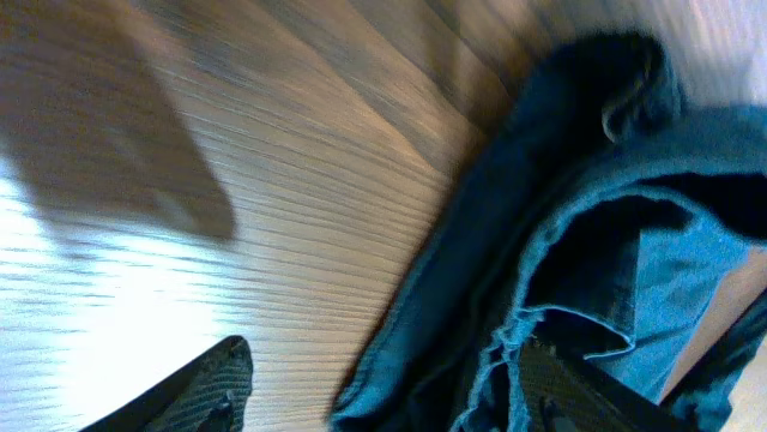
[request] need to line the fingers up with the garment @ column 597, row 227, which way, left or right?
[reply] For the garment @ column 597, row 227, it's right.
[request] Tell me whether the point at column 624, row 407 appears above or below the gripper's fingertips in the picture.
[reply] In the picture, the point at column 624, row 407 is below the gripper's fingertips.
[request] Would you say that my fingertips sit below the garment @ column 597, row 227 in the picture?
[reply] Yes.
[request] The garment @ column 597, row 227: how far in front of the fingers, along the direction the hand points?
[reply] Close to 6.8 centimeters.
